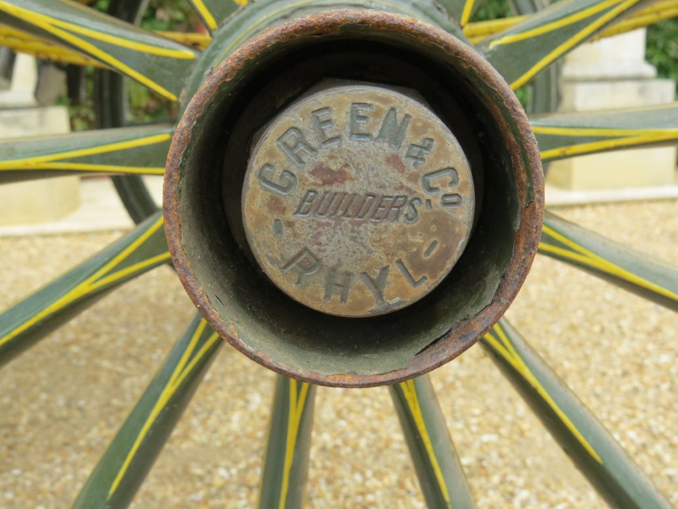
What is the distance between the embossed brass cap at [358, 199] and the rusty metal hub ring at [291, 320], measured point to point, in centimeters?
6.9 cm

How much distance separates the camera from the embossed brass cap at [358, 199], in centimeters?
37.8 cm

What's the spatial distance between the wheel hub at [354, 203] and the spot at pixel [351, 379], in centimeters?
6.4 cm

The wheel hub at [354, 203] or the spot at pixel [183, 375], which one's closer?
The wheel hub at [354, 203]

